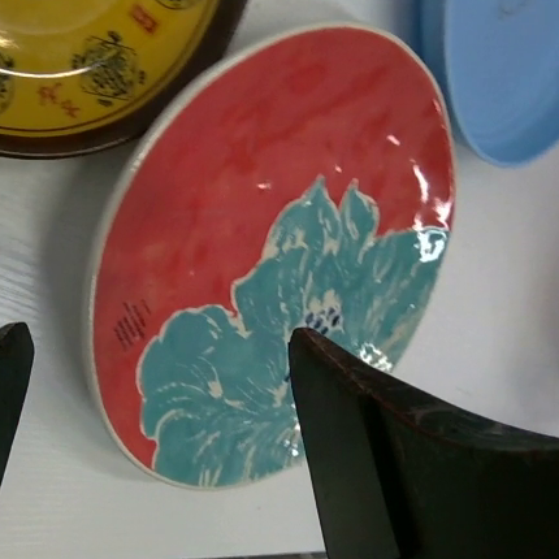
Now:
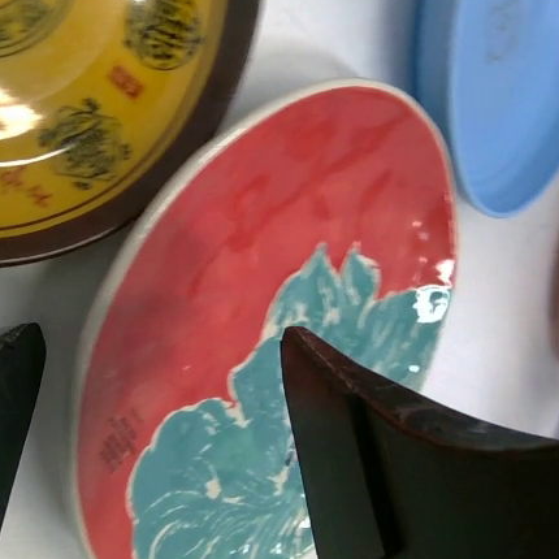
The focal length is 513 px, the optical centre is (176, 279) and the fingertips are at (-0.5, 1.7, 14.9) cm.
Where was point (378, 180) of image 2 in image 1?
[376, 120]
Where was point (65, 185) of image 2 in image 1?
[91, 101]
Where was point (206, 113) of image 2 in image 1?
[210, 46]
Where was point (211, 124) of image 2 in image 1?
[214, 55]
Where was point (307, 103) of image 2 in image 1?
[301, 40]
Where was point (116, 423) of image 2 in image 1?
[128, 308]
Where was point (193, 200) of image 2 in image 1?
[195, 120]
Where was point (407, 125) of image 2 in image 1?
[402, 69]
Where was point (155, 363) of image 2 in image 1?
[162, 263]
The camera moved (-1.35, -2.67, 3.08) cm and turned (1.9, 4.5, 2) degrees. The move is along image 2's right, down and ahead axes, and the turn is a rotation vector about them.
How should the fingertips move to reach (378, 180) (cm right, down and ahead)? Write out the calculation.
Match in image 1: (376, 120)
Lens distortion: small
Without the rotation = (376, 120) rotated by (-1.9, -4.5, -2) degrees = (324, 136)
Disparity in x = 324 − 378 = -54 px
Pixels from centre = 324 − 176 = 148 px
Depth = (focal length × move right − pixels from centre × move ahead) ÷ disparity = (513 × (-1.35) − 148 × 3.08) ÷ (-54) = (-692.55 − 455.84) ÷ (-54) = -1148.39 ÷ (-54) = 21.3 cm
Right of the camera = (x − centre x) × depth ÷ focal length = (378 − 176) × 21.3 ÷ 513 = 8.4 cm
Down from the camera = (y − centre y) × depth ÷ focal length = (180 − 279) × 21.3 ÷ 513 = -4.1 cm
Offset = (right, down, depth) − fingertips = (8.4, -4.1, 21.3) − (-0.5, 1.7, 14.9) = (8.9, -5.8, 6.4) cm
Between the fingers? no
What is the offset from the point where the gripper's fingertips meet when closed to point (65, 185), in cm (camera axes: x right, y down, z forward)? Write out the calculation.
Match in image 1: (91, 101)
Lens distortion: small
Without the rotation = (91, 101) rotated by (-1.9, -4.5, -2) degrees = (44, 121)
Disparity in y = 121 − 185 = -64 px
Pixels from centre = 121 − 279 = -158 px
Depth = (focal length × move down − pixels from centre × move ahead) ÷ disparity = (513 × (-2.67) − (-158) × 3.08) ÷ (-64) = (-1369.71 − (-486.64)) ÷ (-64) = -883.07 ÷ (-64) = 13.8 cm
Right of the camera = (x − centre x) × depth ÷ focal length = (65 − 176) × 13.8 ÷ 513 = -3.0 cm
Down from the camera = (y − centre y) × depth ÷ focal length = (185 − 279) × 13.8 ÷ 513 = -2.5 cm
Offset = (right, down, depth) − fingertips = (-3.0, -2.5, 13.8) − (-0.5, 1.7, 14.9) = (-2.5, -4.2, -1.1) cm
Between the fingers? no
